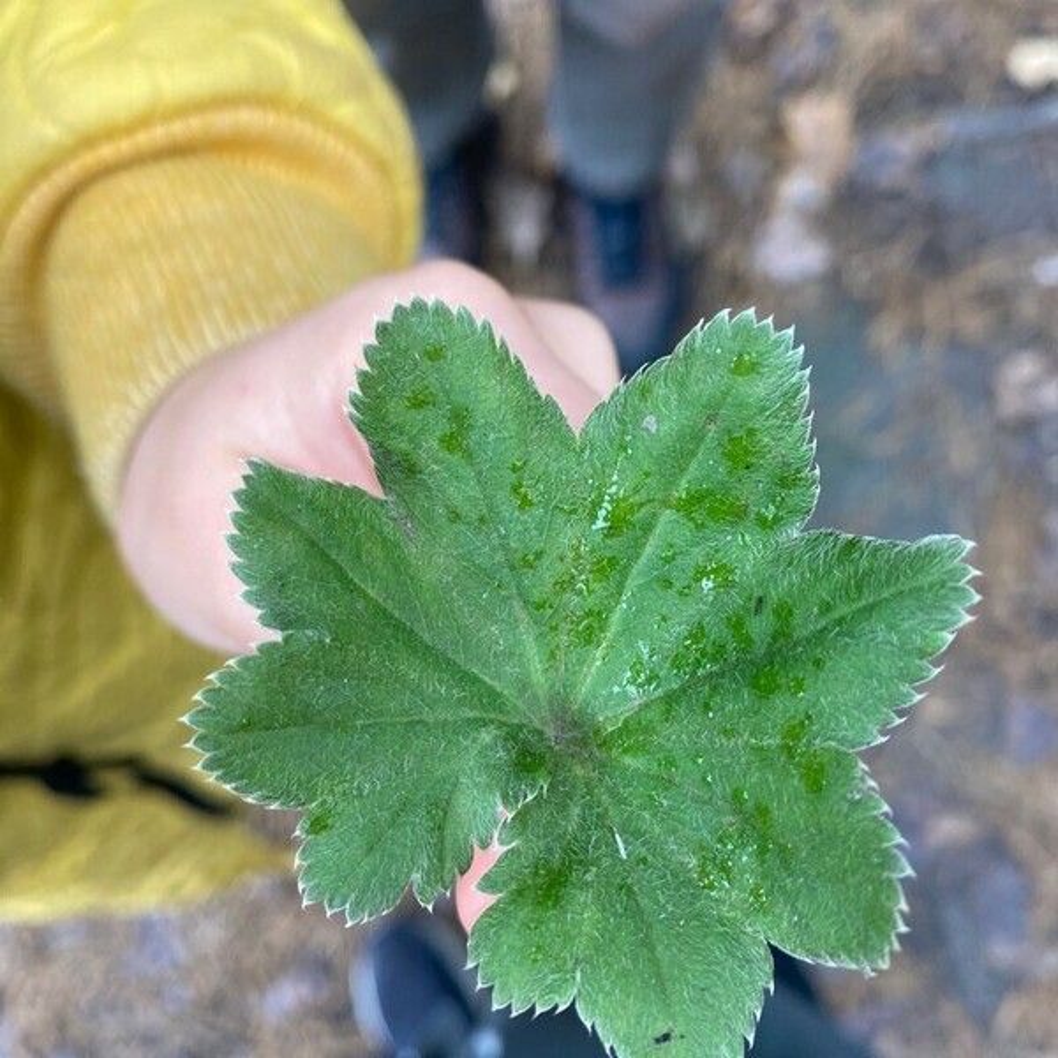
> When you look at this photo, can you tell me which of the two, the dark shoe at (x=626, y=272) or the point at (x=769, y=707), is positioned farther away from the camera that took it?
the dark shoe at (x=626, y=272)
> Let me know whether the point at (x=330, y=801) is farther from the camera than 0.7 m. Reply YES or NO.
YES
